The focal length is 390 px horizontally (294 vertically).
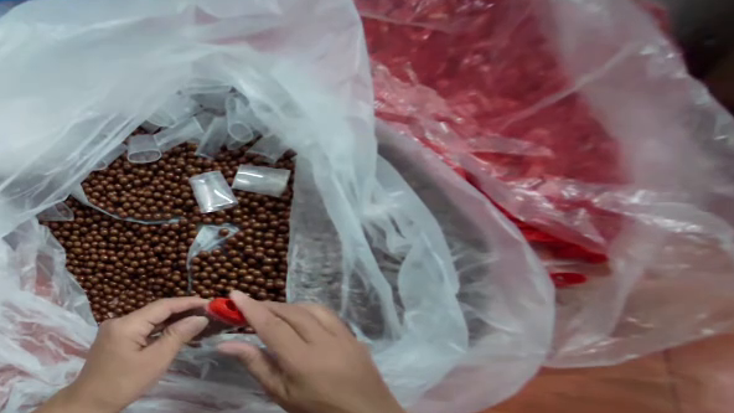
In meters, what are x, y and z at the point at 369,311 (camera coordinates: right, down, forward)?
(0.013, 0.116, 0.396)

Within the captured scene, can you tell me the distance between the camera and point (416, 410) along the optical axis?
37.0 cm

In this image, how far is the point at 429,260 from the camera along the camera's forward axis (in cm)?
40.5

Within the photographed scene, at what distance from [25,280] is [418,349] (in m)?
0.358

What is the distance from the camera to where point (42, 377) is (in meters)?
0.252

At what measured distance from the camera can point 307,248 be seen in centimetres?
43.4

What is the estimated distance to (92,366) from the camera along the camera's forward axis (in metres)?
0.212

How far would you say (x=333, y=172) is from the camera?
0.410m

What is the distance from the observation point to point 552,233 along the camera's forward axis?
568 millimetres

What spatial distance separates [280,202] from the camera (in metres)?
0.462

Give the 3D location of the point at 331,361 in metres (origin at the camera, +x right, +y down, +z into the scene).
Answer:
(-0.008, 0.122, 0.261)

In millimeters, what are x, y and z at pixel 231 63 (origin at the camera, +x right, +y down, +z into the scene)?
(-118, -190, 437)

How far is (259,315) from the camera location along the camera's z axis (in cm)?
27.0

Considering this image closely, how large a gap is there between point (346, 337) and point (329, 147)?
8.78 inches
